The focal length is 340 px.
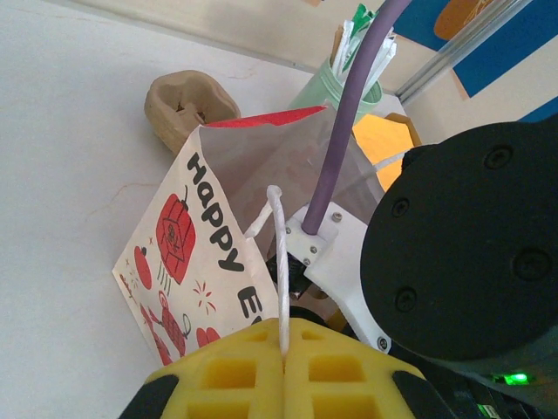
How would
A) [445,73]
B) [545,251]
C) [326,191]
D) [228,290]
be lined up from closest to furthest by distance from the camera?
[545,251]
[326,191]
[228,290]
[445,73]

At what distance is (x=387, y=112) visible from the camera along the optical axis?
0.85 m

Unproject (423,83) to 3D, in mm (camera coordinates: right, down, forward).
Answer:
(382, -333, 905)

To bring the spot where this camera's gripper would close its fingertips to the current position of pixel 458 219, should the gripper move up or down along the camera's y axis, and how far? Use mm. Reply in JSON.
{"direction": "up", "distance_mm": 32}

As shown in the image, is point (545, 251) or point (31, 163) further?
point (31, 163)

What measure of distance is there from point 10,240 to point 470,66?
95.5 centimetres

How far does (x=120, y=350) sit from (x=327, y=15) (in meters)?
0.67

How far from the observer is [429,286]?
7.7cm

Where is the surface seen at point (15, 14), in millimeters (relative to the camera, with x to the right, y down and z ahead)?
(-345, -254, 445)

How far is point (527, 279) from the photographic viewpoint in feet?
0.21

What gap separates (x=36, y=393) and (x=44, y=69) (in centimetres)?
37.4

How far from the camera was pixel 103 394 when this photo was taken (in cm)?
31.6

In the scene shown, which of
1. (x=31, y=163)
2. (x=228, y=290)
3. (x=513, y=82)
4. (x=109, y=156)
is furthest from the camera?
(x=513, y=82)

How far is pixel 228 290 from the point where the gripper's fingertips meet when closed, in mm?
91

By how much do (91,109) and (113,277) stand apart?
0.23 m

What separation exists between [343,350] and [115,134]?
45.0cm

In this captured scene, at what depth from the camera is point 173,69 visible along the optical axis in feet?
1.78

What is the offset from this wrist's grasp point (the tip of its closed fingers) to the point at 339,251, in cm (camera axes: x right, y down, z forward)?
(2.8, -1.4, 7.5)

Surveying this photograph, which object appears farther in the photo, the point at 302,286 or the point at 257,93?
the point at 257,93

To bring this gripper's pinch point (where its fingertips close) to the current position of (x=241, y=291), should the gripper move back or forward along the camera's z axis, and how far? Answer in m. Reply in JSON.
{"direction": "forward", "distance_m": 0.078}

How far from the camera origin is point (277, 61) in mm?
727

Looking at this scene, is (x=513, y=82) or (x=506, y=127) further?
(x=513, y=82)

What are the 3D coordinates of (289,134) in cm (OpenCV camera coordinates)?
(0.6, -5.0, 23.2)

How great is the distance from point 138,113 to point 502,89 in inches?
30.43

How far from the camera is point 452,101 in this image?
2.824 feet

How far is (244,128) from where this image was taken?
0.662 ft

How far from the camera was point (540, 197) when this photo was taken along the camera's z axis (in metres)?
0.07
